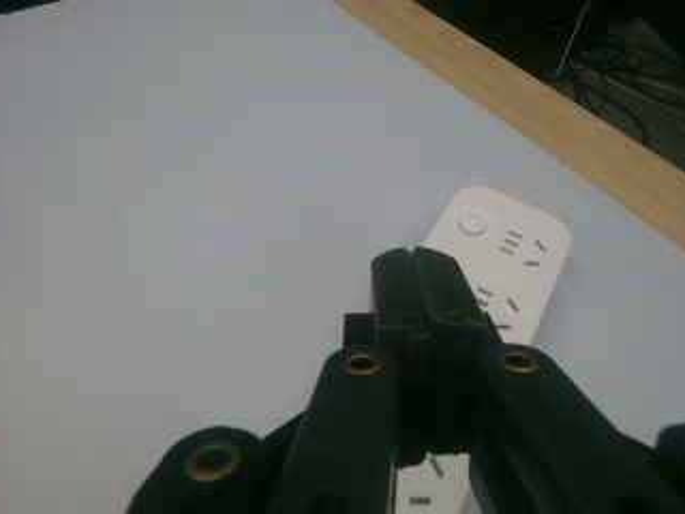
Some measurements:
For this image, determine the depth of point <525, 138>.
Depth: 33.5 centimeters.

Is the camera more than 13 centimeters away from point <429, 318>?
No

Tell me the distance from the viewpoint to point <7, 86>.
About 34.8 centimeters from the camera.

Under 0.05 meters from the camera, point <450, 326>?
No

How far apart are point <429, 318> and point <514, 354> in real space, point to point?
Roughly 1.4 centimeters in a straight line.

